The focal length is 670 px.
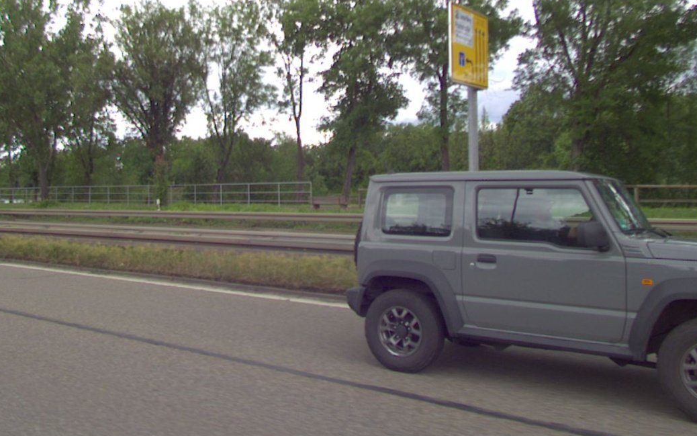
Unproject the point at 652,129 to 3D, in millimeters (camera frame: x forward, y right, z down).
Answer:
(32020, 13368, -3909)

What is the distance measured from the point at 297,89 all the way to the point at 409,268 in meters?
31.3

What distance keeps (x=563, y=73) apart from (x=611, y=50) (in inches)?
220

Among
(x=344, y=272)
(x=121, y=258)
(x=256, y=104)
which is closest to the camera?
(x=344, y=272)

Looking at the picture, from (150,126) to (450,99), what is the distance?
15413 millimetres

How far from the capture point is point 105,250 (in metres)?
13.5

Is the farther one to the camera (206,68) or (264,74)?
(264,74)

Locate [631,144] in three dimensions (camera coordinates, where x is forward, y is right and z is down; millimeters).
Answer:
(33389, 13018, -3380)

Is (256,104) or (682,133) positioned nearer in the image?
(682,133)

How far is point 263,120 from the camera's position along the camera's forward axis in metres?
43.5

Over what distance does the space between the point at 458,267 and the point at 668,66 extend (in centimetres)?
2699

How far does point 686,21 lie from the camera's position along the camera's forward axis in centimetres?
2725

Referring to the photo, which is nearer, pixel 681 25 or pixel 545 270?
pixel 545 270

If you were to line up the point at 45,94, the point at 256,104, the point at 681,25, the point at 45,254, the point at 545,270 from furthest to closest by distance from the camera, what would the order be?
the point at 256,104
the point at 45,94
the point at 681,25
the point at 45,254
the point at 545,270

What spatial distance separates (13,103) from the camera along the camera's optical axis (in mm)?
40710

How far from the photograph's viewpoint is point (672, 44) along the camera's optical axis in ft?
93.5

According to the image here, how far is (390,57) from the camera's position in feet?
116

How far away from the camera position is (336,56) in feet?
115

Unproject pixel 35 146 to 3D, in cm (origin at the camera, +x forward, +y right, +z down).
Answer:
(4161, -2052, -451)

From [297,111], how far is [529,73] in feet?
39.8

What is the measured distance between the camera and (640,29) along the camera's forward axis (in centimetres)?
2771

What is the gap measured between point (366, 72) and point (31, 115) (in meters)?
22.7

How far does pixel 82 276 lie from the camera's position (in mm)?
12911
